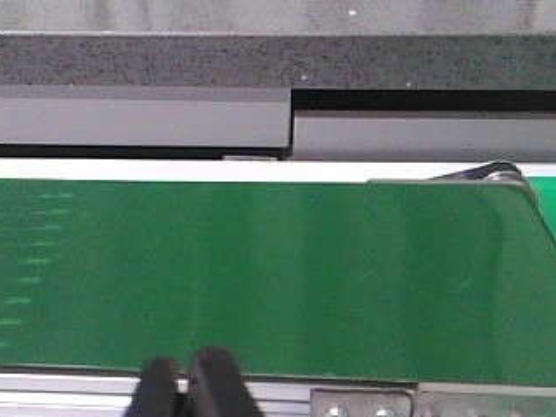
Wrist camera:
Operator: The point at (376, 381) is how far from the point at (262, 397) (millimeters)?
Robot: 40 mm
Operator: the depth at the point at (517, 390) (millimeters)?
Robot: 299 mm
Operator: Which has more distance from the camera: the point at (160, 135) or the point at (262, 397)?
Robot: the point at (160, 135)
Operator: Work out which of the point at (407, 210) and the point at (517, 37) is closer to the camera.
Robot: the point at (407, 210)
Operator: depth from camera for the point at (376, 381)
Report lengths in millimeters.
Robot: 301 mm
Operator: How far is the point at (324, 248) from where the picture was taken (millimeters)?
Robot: 378 mm
